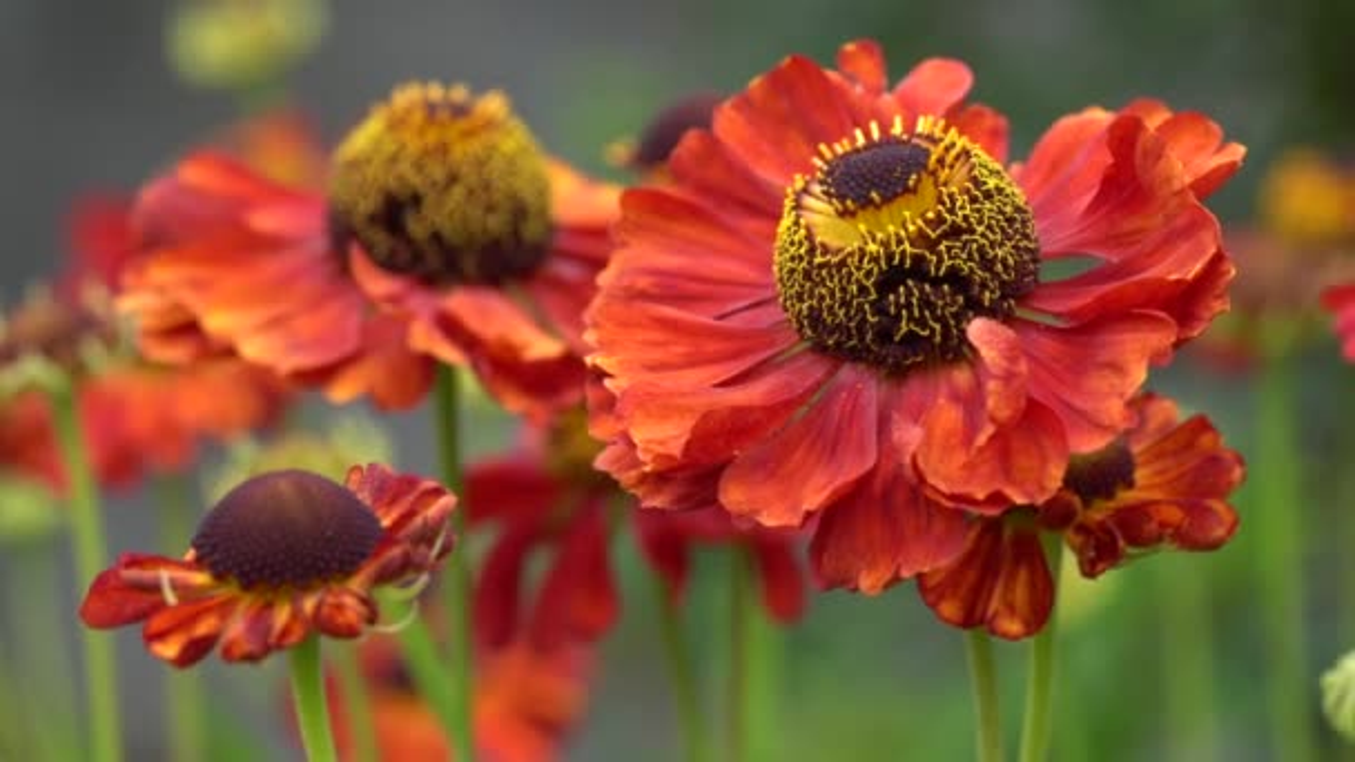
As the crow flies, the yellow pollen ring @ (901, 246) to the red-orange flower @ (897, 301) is 0.5 centimeters.
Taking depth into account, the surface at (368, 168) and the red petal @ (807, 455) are 8.8 centimeters apart.
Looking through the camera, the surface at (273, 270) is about 36.5 centimeters away.
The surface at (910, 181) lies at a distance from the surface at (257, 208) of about 9.8 centimeters.
